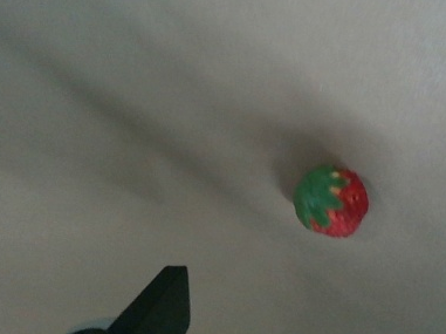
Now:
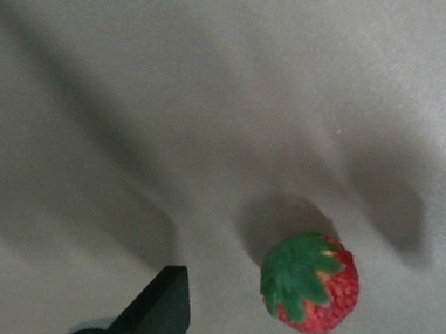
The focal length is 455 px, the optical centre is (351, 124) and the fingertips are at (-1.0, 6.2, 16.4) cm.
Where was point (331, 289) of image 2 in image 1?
[343, 198]
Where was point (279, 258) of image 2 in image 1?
[301, 187]
